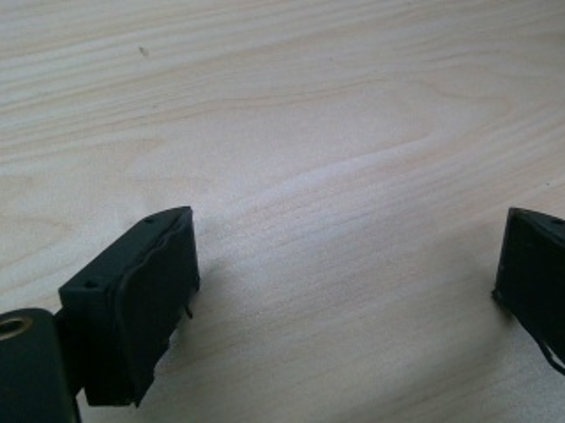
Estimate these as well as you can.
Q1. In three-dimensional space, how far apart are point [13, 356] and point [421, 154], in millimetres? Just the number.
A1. 112

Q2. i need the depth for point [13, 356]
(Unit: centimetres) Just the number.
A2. 6

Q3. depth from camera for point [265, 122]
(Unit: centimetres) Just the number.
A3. 13

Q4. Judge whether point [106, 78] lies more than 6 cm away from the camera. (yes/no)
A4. yes

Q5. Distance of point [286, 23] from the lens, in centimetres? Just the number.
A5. 16

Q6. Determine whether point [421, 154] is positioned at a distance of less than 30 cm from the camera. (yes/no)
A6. yes

